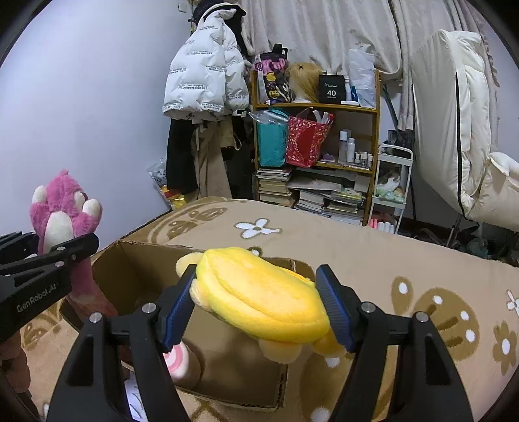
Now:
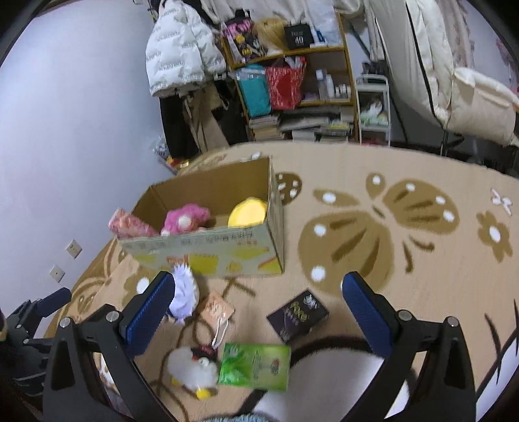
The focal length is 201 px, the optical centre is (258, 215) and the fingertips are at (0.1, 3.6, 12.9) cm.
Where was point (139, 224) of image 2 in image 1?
[97, 294]
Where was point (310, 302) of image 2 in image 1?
out of view
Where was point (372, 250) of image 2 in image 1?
[389, 386]
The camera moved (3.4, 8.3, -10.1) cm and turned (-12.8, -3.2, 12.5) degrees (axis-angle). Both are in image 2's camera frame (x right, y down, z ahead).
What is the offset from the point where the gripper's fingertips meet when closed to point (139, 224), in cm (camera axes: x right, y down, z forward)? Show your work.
Match in image 1: (97, 294)
Lens distortion: too large to triangulate
Estimated depth: about 28.2 cm
Right of the camera: about -19.2 cm
Down from the camera: about 1.5 cm
From the fingertips = (right, down, depth) - fingertips = (-19.2, 1.5, 28.2) - (0.1, 3.6, 12.9) = (-19.3, -2.1, 15.3) cm
Would closing now pinch that exact spot? no
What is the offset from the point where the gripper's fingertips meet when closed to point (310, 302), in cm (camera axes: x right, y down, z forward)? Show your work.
Match in image 1: out of view, so can't triangulate
Estimated depth: about 21.7 cm
Right of the camera: about 6.1 cm
Down from the camera: about 10.3 cm
From the fingertips = (right, down, depth) - fingertips = (6.1, 10.3, 21.7) - (0.1, 3.6, 12.9) = (6.0, 6.7, 8.8) cm
Would closing now pinch that exact spot? no
